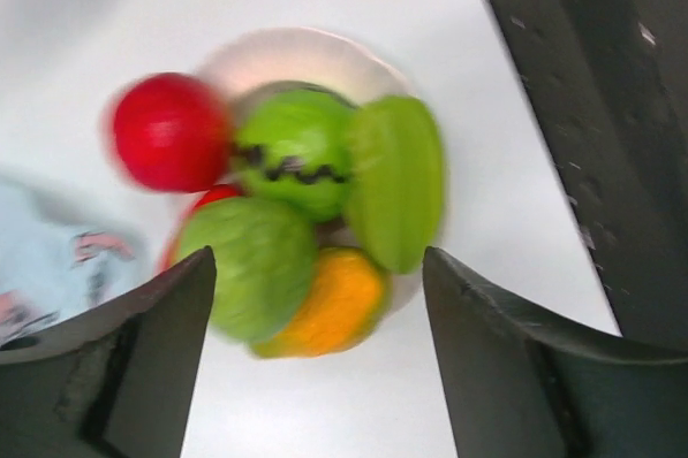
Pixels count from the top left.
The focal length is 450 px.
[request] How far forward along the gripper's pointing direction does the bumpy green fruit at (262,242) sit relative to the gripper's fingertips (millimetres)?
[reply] 36
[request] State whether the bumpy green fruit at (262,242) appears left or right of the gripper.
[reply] left
